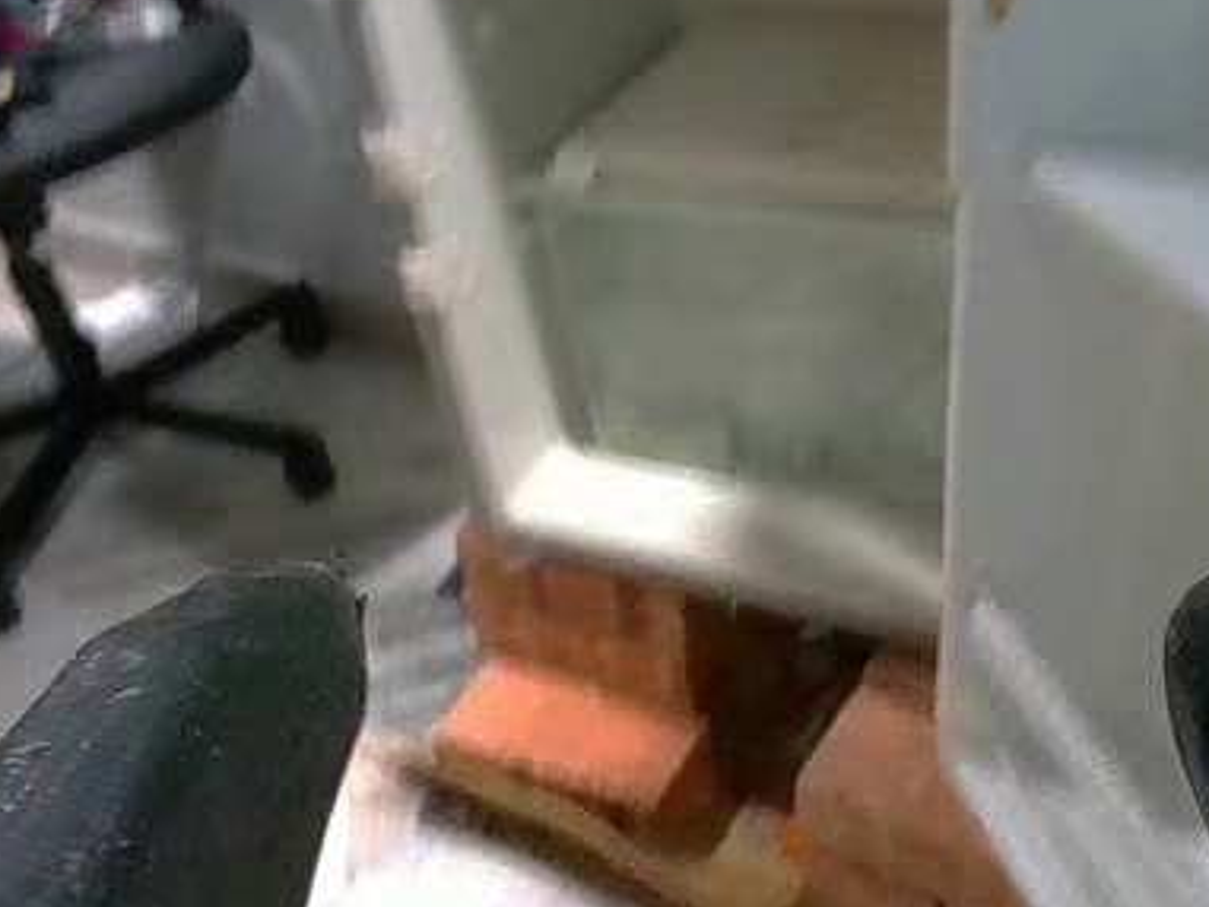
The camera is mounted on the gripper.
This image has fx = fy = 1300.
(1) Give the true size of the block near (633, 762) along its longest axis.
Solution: 21.7 cm
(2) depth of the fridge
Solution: 46.8 cm
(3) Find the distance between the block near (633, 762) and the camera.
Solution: 96.2 cm
